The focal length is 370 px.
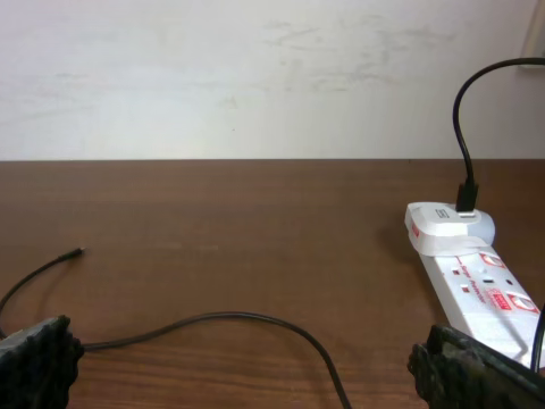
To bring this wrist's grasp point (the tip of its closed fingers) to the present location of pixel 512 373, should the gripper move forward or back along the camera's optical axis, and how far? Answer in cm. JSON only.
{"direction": "back", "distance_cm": 2.7}

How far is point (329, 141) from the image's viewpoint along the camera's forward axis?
61.0cm

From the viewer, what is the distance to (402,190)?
20.78 inches

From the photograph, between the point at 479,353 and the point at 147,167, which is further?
the point at 147,167

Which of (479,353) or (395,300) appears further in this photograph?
(395,300)

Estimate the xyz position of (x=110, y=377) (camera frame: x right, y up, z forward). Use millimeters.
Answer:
(-123, -131, 271)

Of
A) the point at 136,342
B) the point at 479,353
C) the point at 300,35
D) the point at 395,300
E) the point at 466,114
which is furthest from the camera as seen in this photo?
the point at 466,114

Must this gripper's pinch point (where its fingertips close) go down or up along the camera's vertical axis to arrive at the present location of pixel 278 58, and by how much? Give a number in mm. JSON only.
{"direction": "up", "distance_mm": 251}

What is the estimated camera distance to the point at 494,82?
558 millimetres

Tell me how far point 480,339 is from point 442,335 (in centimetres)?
22.5

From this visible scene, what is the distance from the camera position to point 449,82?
0.559m

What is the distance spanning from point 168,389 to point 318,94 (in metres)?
0.457

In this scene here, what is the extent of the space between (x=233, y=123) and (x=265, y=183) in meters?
0.122

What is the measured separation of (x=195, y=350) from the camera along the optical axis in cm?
29.3

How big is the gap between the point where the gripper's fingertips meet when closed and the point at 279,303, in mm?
248

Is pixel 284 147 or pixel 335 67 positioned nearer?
pixel 335 67

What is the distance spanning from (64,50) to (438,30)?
55.3 centimetres

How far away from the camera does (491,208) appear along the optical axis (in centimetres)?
48.3

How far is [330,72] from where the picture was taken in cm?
55.5

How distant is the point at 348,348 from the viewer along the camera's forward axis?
0.295 meters

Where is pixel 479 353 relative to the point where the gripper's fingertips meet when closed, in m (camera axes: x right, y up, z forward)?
(0.047, 0.005, -0.019)

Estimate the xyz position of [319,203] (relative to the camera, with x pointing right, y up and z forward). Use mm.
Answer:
(62, 1, 495)

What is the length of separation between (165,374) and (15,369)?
0.745ft

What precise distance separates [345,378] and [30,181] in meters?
0.564

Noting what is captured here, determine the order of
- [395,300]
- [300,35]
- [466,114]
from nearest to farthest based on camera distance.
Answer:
[395,300], [300,35], [466,114]

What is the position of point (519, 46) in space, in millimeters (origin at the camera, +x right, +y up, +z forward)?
(345, 222, 532)

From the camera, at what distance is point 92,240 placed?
428mm
